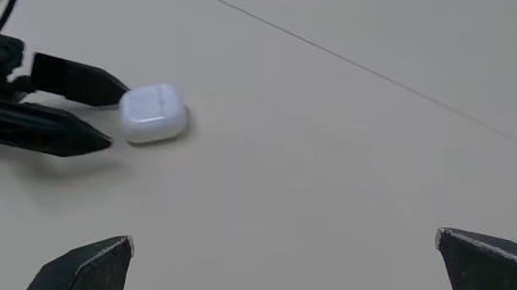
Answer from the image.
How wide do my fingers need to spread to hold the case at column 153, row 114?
That'd be about 4.1 cm.
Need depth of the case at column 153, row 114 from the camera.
27.9 cm, roughly.
